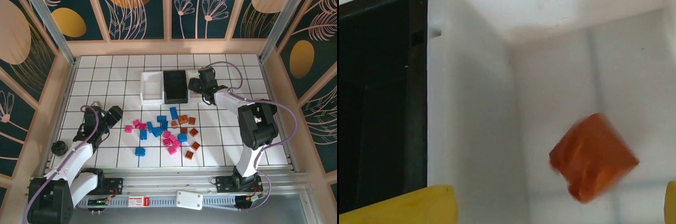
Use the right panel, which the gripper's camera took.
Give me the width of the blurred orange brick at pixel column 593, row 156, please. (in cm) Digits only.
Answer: 3.5
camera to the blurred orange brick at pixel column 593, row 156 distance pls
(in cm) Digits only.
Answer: 16.0
